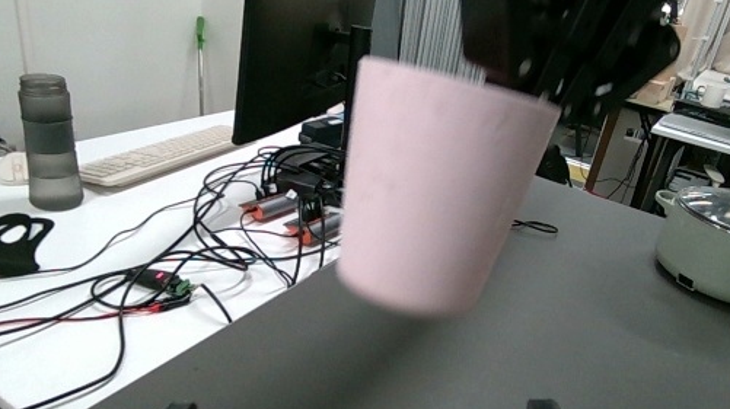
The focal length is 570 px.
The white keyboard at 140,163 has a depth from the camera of 1101 mm.
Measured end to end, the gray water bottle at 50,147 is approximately 220 mm.
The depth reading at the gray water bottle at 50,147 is 895 mm.
